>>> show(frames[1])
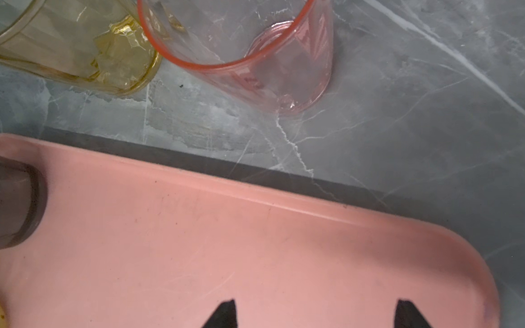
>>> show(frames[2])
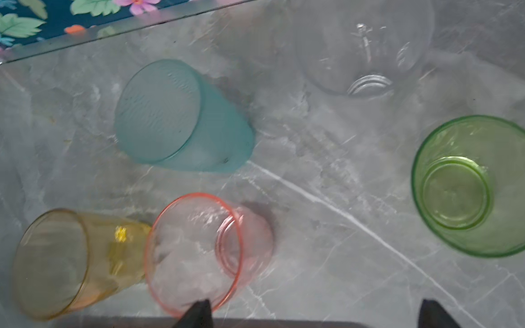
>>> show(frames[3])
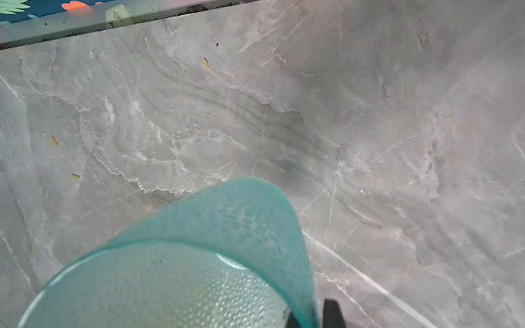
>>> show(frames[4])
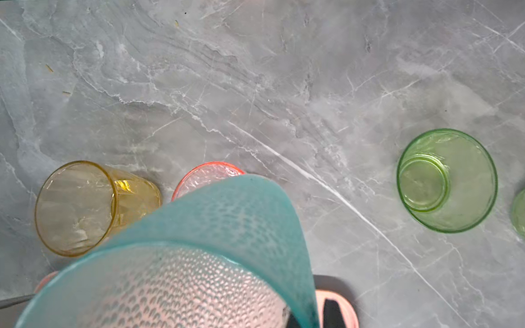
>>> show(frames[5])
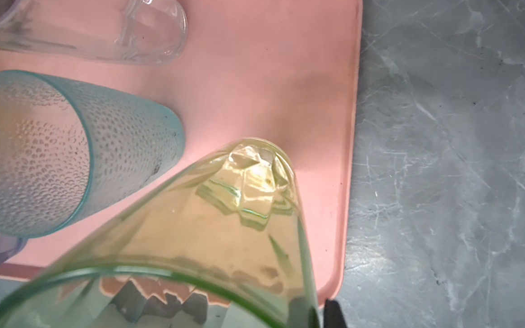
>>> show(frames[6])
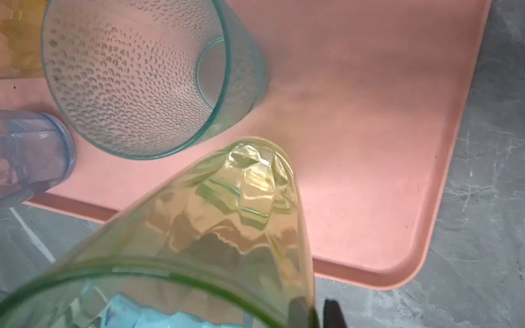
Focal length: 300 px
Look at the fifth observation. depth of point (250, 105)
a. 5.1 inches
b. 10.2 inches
b
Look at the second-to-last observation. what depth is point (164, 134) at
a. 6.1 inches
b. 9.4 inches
b
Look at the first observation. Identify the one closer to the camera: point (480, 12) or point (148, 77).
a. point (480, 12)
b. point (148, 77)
a
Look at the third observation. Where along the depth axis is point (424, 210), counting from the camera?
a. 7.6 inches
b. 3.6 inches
a
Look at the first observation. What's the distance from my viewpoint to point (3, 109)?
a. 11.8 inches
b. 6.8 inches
a
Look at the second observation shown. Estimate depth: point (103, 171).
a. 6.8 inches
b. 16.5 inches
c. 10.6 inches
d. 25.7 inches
b
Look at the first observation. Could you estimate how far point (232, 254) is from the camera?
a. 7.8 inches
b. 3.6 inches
a
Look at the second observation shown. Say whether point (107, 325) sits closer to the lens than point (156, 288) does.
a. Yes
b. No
b
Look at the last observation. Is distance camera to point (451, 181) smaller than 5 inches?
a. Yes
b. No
b
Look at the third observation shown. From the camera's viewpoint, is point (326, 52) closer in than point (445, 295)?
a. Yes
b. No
b
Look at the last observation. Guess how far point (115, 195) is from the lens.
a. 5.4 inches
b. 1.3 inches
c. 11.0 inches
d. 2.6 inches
c
